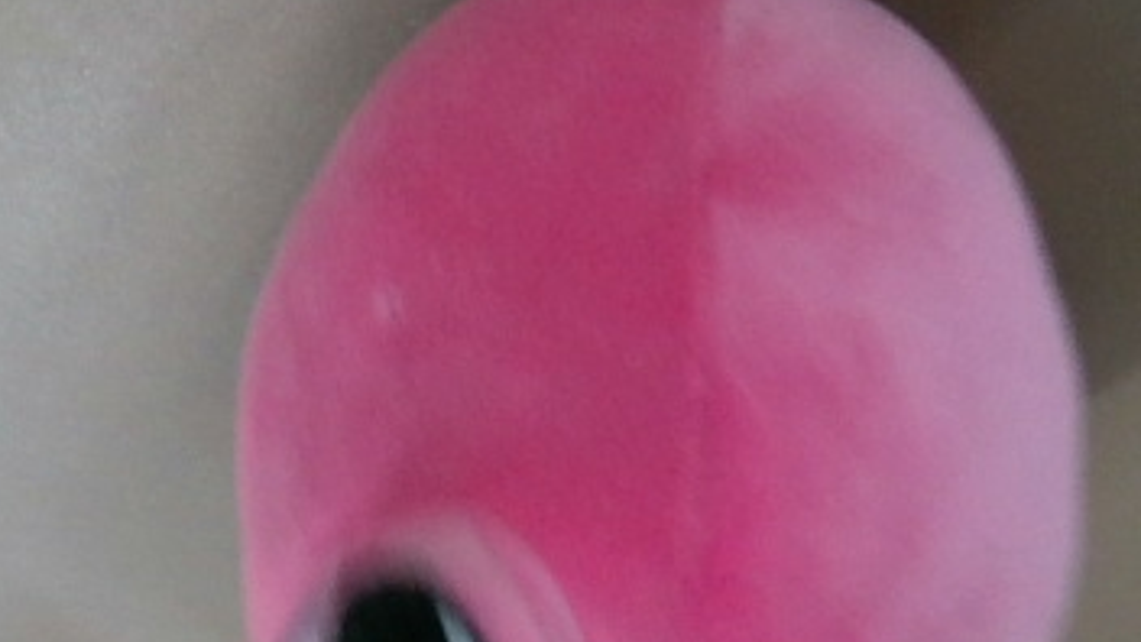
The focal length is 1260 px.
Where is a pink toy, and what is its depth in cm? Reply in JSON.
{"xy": [659, 403], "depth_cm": 15.9}
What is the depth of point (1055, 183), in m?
0.254
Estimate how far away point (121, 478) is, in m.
0.372
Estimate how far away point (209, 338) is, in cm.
32.8
